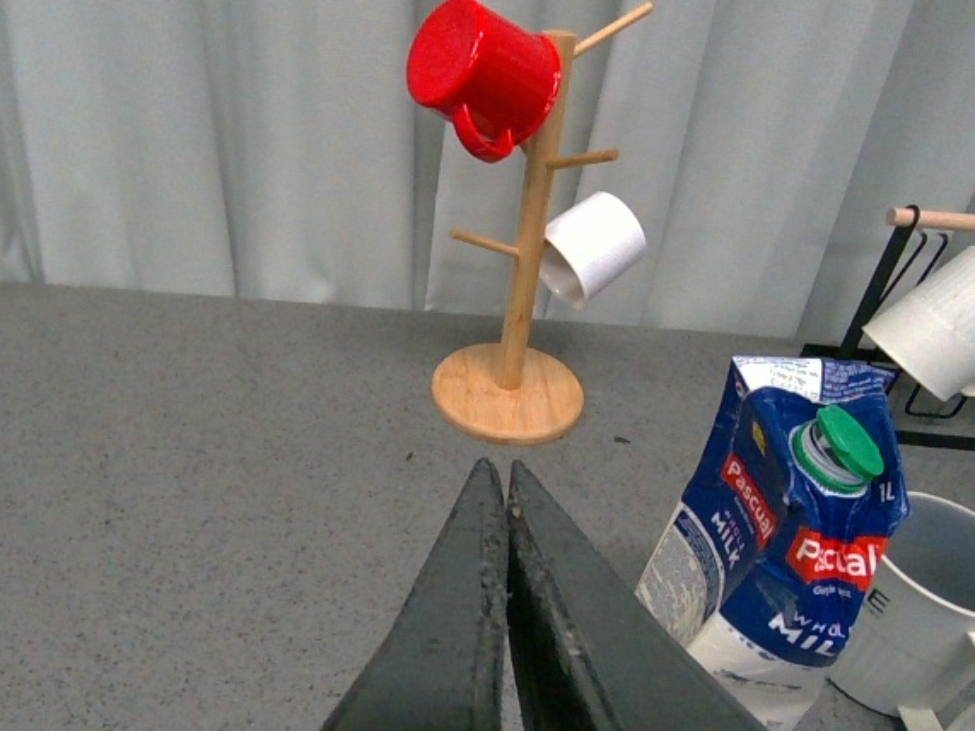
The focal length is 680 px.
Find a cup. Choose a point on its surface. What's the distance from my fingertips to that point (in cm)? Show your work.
Where the fingertips would meet: pixel (488, 503), depth ≈ 10.2 cm
Cup: pixel (480, 70), depth ≈ 38.4 cm
Ahead = object depth - fingertip depth = 38.4 - 10.2 = 28.2 cm
Right of the fingertips ≈ 2.1 cm
Down from the fingertips ≈ -18.4 cm
Straight-line distance = √(ahead² + right² + down²) = √(28.2² + 2.1² + (-18.4)²) = 33.7 cm
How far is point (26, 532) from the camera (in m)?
0.436
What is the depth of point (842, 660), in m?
0.373
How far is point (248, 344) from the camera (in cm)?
63.3
